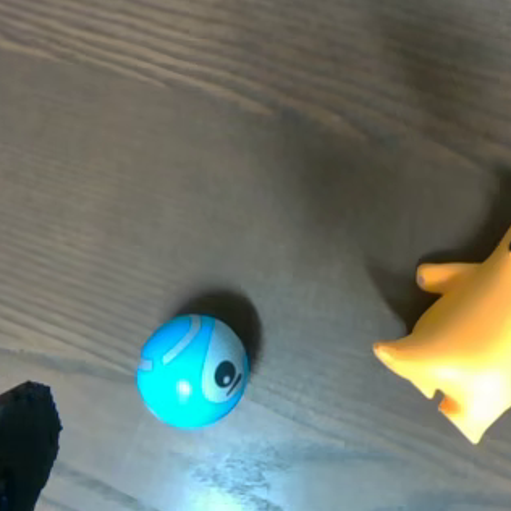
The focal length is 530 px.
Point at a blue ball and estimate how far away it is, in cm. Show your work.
Position in the image: (193, 366)
Edge pixels: (153, 411), (232, 332)
Size in the image = sqrt((232 - 153)^2 + (411 - 332)^2) = 112 px
True size: about 5.6 cm
Distance = focal length * true size / size in the image = 530 * 5.6 / 112 = 26.5 cm
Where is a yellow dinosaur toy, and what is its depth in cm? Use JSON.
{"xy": [489, 338], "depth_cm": 25.6}
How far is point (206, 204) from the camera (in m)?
0.335
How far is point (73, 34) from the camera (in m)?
0.360
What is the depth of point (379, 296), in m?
0.320
